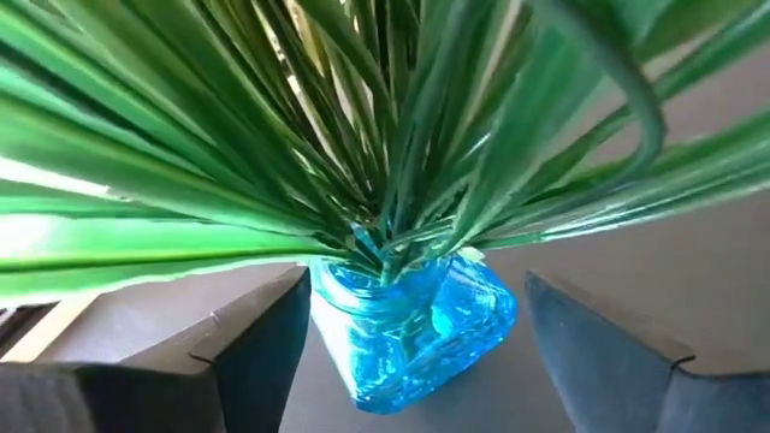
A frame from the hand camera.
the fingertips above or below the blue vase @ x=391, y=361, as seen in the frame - above
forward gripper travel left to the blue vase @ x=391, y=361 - 1 in
